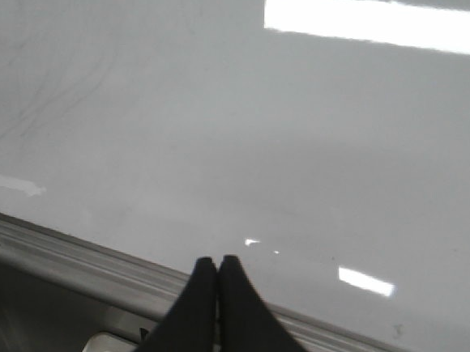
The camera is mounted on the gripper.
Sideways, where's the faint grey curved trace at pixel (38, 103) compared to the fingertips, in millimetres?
Roughly 84 mm to the left for the faint grey curved trace at pixel (38, 103).
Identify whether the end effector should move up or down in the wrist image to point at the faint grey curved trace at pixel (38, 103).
Move up in the image.
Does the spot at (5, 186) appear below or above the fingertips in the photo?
The spot at (5, 186) appears above the fingertips in the photo.
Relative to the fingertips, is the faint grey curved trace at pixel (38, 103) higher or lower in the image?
In the image, the faint grey curved trace at pixel (38, 103) appears higher than the fingertips.
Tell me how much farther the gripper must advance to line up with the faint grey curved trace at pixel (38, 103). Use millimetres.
About 89 mm along the axis.
